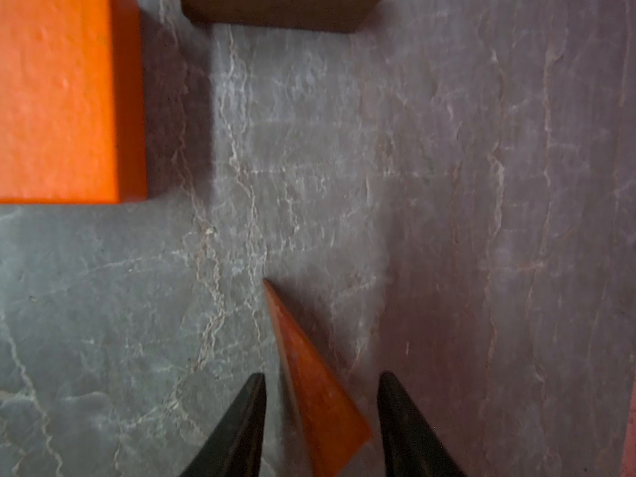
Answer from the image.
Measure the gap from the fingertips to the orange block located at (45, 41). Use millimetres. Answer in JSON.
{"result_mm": 112}

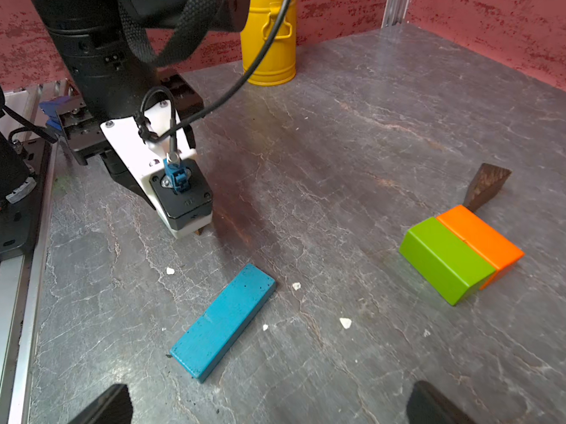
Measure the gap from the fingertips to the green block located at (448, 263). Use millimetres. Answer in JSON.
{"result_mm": 191}

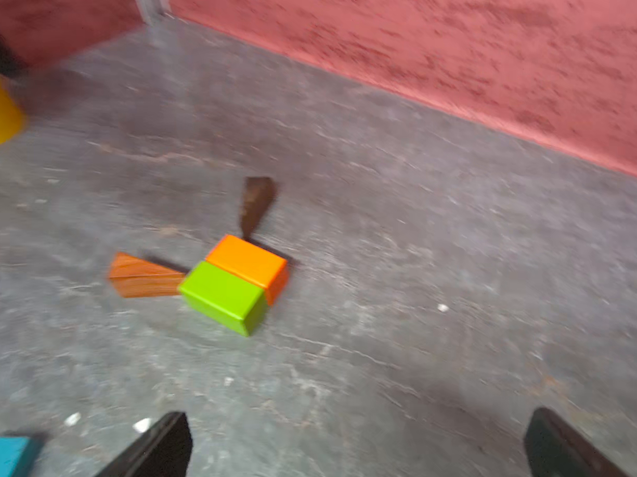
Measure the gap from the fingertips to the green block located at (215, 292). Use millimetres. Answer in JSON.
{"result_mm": 209}

